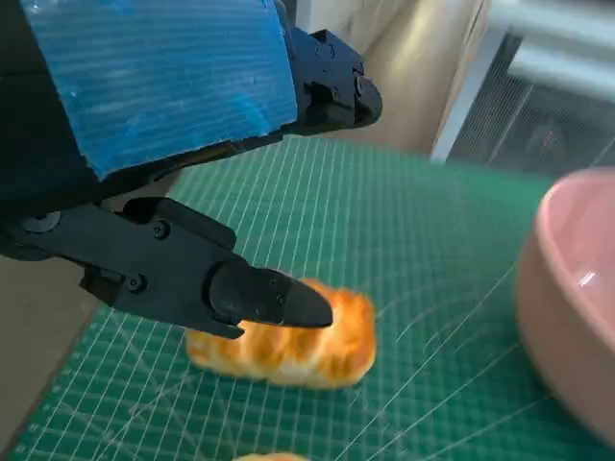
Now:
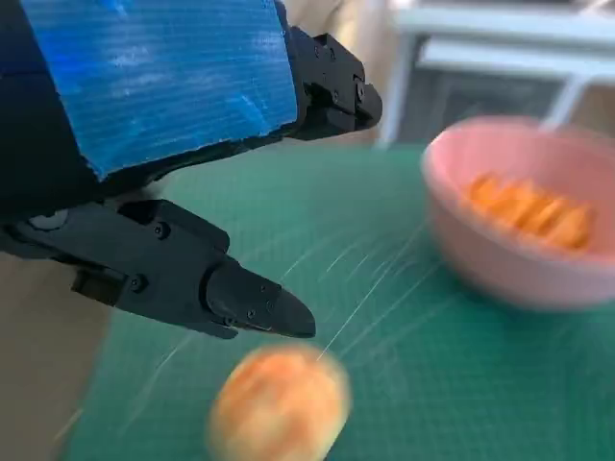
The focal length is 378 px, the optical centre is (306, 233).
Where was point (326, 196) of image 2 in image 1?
[384, 217]
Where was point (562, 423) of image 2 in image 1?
out of view
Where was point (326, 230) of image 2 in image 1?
[378, 264]
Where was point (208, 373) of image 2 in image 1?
[193, 446]
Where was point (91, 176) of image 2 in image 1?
on the gripper
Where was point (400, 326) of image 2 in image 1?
[459, 426]
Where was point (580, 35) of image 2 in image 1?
out of view
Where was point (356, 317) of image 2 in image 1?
[401, 400]
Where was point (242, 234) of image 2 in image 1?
[274, 249]
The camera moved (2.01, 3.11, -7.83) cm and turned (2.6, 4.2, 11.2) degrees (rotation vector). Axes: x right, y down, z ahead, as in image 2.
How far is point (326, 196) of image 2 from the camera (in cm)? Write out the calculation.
In image 1: (384, 217)
Lens distortion: small
Without the rotation = (384, 217) rotated by (-2.6, -4.2, -11.2) degrees = (353, 222)
Shift in x = 353 - 326 = 27 px
Pixels from centre = 353 - 306 = 47 px
Depth = (focal length · move right - pixels from centre · move ahead) / shift = (378 · 2.01 - 47 · (-7.83)) / 27 = (759.78 - (-368.01)) / 27 = 1127.79 / 27 = 41.8 cm
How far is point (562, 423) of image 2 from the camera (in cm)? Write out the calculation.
In image 1: out of view, so can't triangulate
Depth by eye ≈ 24.7 cm
